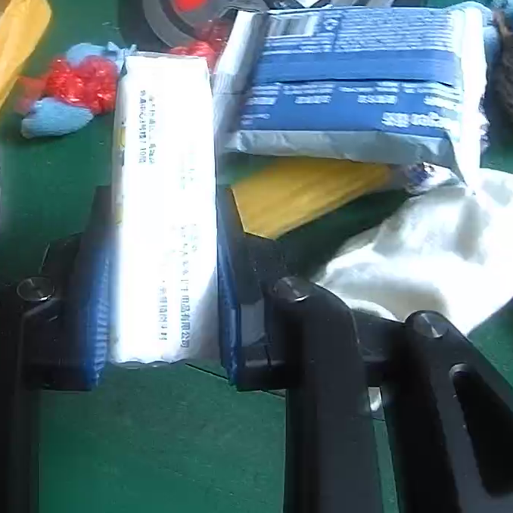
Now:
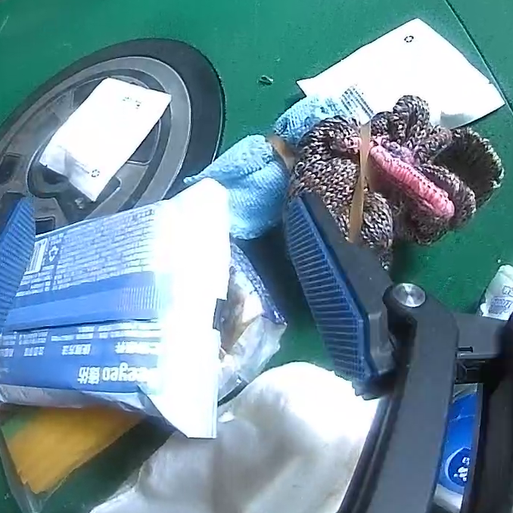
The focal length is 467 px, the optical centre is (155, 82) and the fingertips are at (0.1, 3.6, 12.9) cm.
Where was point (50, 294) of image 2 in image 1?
[332, 55]
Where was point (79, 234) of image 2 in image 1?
[365, 14]
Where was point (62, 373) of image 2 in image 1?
[360, 117]
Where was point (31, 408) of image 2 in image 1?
[269, 161]
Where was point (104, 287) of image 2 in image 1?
[406, 55]
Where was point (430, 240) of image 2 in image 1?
out of view
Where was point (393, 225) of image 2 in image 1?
out of view
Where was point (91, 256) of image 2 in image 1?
[385, 31]
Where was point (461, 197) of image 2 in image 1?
out of view
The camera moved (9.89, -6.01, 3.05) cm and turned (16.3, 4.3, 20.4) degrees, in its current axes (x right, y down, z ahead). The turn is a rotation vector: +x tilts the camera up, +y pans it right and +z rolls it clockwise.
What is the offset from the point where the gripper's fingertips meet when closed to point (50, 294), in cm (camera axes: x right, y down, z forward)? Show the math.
In image 1: (332, 55)
Lens distortion: too large to triangulate
Depth by eye ≈ 15.7 cm
Right of the camera ≈ -3.9 cm
Down from the camera ≈ 7.9 cm
From the fingertips = (right, down, depth) - fingertips = (-3.9, 7.9, 15.7) - (0.1, 3.6, 12.9) = (-4.0, 4.3, 2.8) cm
Between the fingers? no
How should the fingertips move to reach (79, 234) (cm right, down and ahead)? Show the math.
In image 1: (365, 14)
Lens distortion: too large to triangulate
Depth by eye ≈ 16.6 cm
Right of the camera ≈ -2.8 cm
Down from the camera ≈ 5.7 cm
From the fingertips = (right, down, depth) - fingertips = (-2.8, 5.7, 16.6) - (0.1, 3.6, 12.9) = (-2.9, 2.1, 3.7) cm
Between the fingers? no
